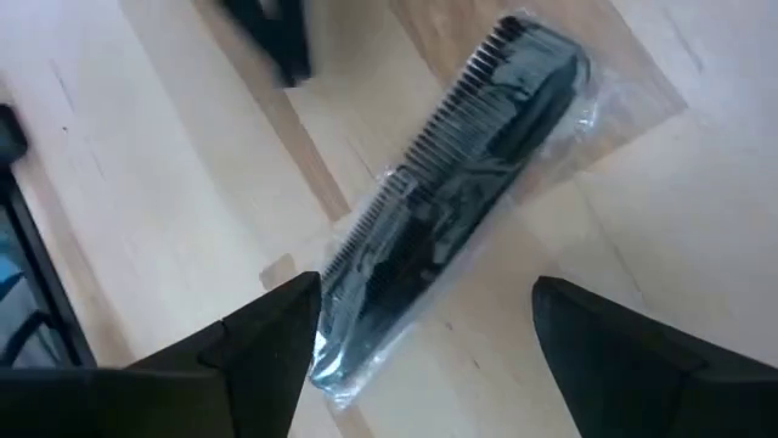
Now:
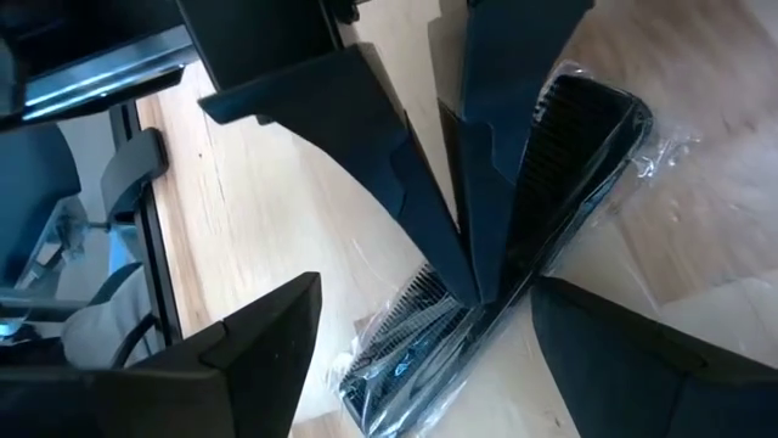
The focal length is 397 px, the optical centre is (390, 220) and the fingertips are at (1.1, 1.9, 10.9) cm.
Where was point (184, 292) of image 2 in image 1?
[74, 280]
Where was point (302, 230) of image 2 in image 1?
[193, 195]
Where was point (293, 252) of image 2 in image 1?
[188, 219]
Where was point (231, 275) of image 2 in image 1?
[124, 253]
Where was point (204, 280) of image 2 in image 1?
[95, 264]
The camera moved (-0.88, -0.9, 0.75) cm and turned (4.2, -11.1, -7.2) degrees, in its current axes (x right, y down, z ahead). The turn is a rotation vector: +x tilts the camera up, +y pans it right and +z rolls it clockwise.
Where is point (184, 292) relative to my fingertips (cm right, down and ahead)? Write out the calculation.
Match in image 1: (74, 280)
Lens distortion: small
Corrected for the turn = (74, 280) rotated by (-4.2, 11.1, 7.2) degrees = (176, 270)
Parallax in y = 270 - 292 = -22 px
Pixels from centre = 270 - 220 = 50 px
Depth = (focal length × move down - pixels from centre × move ahead) / parallax = (397 × (-0.9) - 50 × 0.75) / (-22) = (-357.3 - 37.5) / (-22) = -394.8 / (-22) = 17.9 cm
Right of the camera = (x - centre x) × depth / focal length = (184 - 390) × 17.9 / 397 = -9.3 cm
Down from the camera = (y - centre y) × depth / focal length = (292 - 220) × 17.9 / 397 = 3.2 cm
From the fingertips = (right, down, depth) - fingertips = (-9.3, 3.2, 17.9) - (1.1, 1.9, 10.9) = (-10.4, 1.3, 7.0) cm
Between the fingers? no
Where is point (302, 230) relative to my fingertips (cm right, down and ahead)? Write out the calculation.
Match in image 1: (193, 195)
Lens distortion: small
Corrected for the turn = (193, 195) rotated by (-4.2, 11.1, 7.2) degrees = (284, 207)
Parallax in y = 207 - 230 = -23 px
Pixels from centre = 207 - 220 = -13 px
Depth = (focal length × move down - pixels from centre × move ahead) / parallax = (397 × (-0.9) - (-13) × 0.75) / (-23) = (-357.3 - (-9.75)) / (-23) = -347.55 / (-23) = 15.1 cm
Right of the camera = (x - centre x) × depth / focal length = (302 - 390) × 15.1 / 397 = -3.3 cm
Down from the camera = (y - centre y) × depth / focal length = (230 - 220) × 15.1 / 397 = 0.4 cm
From the fingertips = (right, down, depth) - fingertips = (-3.3, 0.4, 15.1) - (1.1, 1.9, 10.9) = (-4.4, -1.5, 4.2) cm
Between the fingers? no
